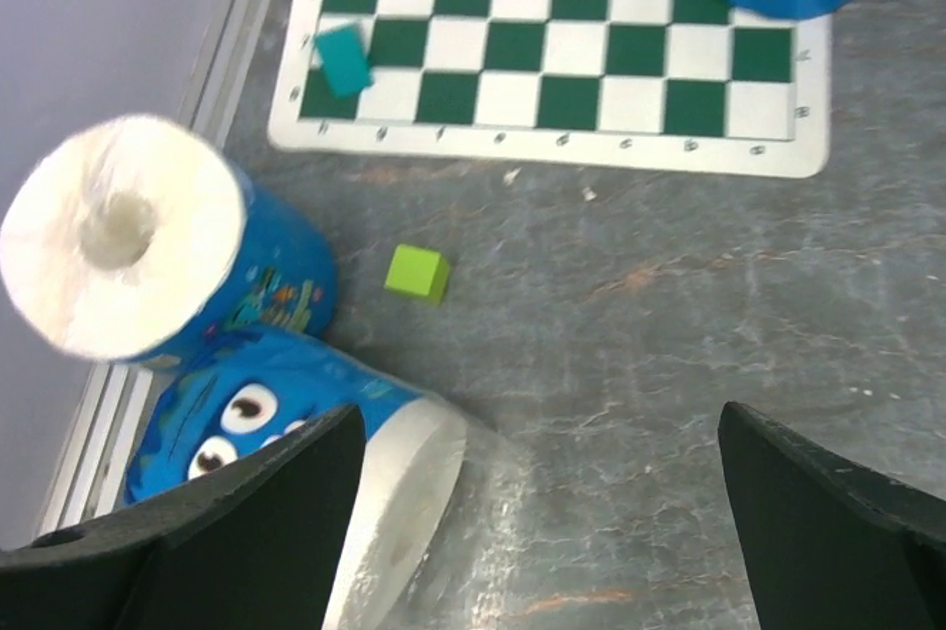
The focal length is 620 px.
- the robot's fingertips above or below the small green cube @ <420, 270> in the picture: below
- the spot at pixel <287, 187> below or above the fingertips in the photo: above
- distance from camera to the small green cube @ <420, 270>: 33.0 centimetres
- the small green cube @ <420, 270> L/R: left
